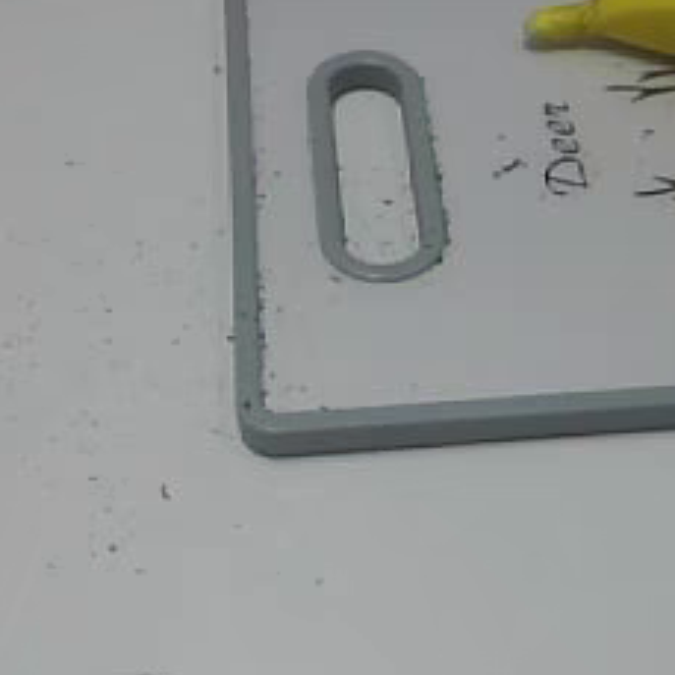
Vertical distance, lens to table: 13 inches.
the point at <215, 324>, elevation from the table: 0 inches.
